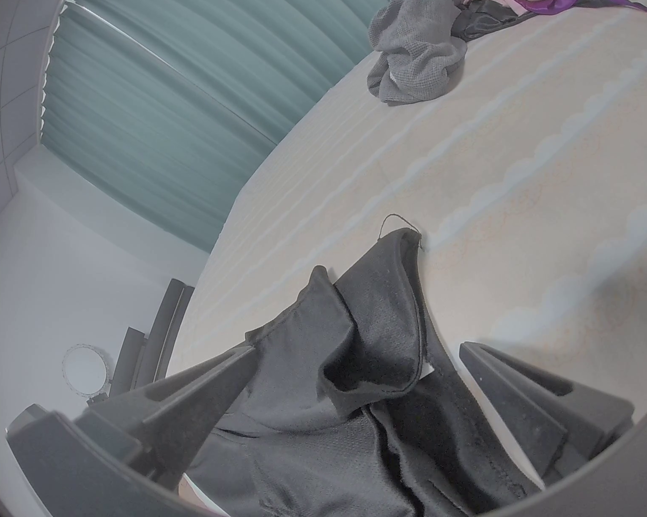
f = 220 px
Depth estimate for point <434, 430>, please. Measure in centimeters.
Somewhere near 7.7 cm.

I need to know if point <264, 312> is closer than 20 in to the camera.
yes

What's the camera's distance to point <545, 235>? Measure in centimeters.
The depth is 7.8 cm.

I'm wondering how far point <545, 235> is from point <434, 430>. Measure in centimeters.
The distance is about 11.0 cm.

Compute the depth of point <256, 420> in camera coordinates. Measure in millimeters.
169 mm from the camera.

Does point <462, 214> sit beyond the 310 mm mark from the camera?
no

